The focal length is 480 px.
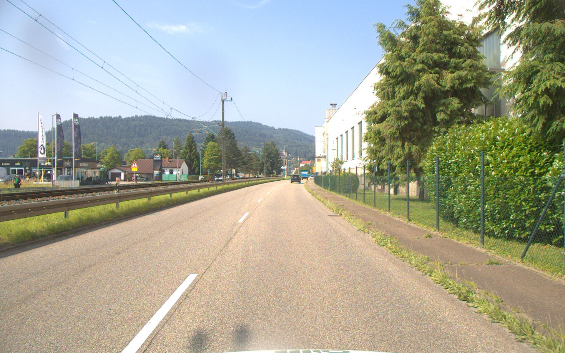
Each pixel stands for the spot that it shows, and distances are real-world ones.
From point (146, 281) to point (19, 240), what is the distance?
4301 millimetres

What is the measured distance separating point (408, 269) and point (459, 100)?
11.3m

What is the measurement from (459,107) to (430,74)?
1733 mm

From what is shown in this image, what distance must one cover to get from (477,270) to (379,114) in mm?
18973

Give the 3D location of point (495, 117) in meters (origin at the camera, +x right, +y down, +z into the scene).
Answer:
(5.30, -1.36, 12.09)

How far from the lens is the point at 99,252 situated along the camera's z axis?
29.9ft

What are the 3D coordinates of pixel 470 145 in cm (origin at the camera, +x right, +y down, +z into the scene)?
(431, -64, 1118)

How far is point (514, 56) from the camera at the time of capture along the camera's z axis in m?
10.1

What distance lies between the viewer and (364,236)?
1225 centimetres

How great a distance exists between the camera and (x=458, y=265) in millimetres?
7764

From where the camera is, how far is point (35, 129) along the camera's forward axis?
59324 millimetres

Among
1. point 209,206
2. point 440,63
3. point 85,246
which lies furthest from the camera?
point 209,206

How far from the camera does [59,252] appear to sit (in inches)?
357

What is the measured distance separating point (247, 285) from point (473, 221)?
22.6ft

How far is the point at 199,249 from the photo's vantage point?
969 cm

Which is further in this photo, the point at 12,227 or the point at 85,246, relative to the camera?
the point at 12,227

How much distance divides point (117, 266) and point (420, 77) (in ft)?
45.8

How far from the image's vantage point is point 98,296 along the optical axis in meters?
5.88

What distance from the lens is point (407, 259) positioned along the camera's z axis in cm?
882

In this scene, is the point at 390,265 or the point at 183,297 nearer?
the point at 183,297

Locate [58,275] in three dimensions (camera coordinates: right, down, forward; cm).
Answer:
(-339, 144, 704)

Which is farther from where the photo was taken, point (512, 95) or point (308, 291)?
point (512, 95)

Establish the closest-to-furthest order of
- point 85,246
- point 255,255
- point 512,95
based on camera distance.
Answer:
1. point 512,95
2. point 255,255
3. point 85,246
